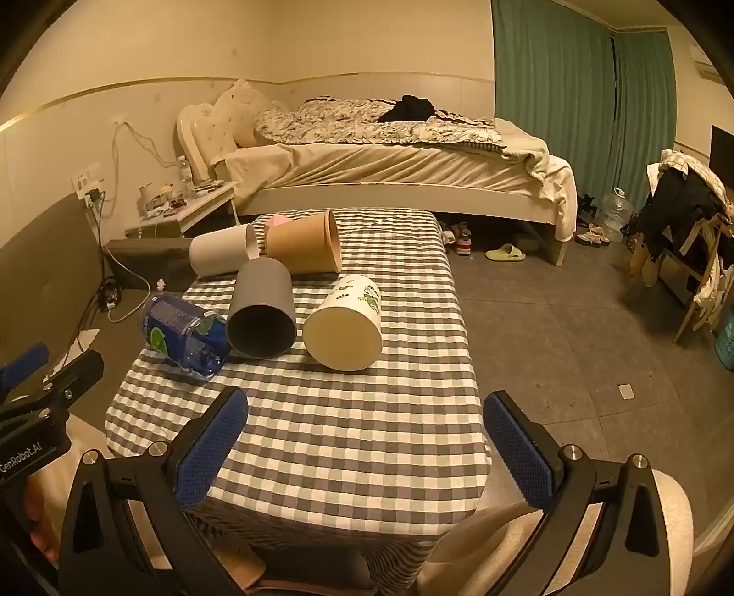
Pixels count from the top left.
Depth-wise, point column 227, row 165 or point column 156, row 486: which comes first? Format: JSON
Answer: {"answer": "point column 156, row 486"}
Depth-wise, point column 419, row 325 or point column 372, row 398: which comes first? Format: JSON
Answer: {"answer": "point column 372, row 398"}
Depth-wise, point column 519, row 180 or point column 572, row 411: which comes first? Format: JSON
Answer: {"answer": "point column 572, row 411"}
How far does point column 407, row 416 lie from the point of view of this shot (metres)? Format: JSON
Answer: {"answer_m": 0.220}
